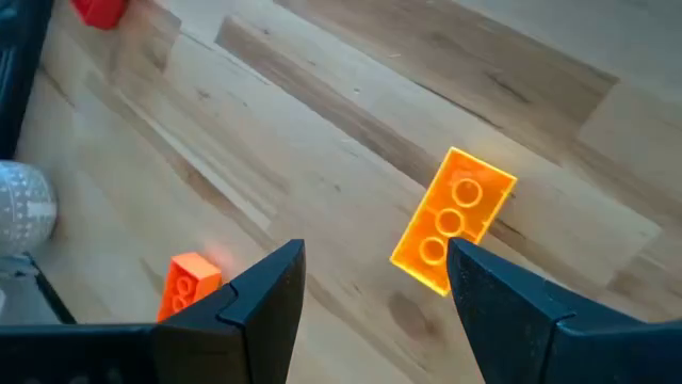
(1) Which is the closer of the two, the table at (x=321, y=140) or the yellow block at (x=453, y=220)?
Solution: the yellow block
(2) In terms of distance from the camera, by what margin does the surface at (x=99, y=147) exceed the surface at (x=383, y=144)? I need it in mm.
Solution: approximately 121 millimetres
(3) For this image, is the surface at (x=369, y=351) less than 83 millimetres away from the camera?
Solution: no
(4) The surface at (x=453, y=305) — depth? I need it in mm.
Solution: approximately 183 millimetres
(5) The surface at (x=432, y=208) — depth? I need it in mm.
Solution: approximately 165 millimetres
(6) Does the surface at (x=624, y=305) lie farther from the camera than the surface at (x=132, y=32)?
Solution: no
(7) Between the yellow block at (x=453, y=220) and the table at (x=321, y=140), how far is it? I need it in mm.
Solution: approximately 94 millimetres
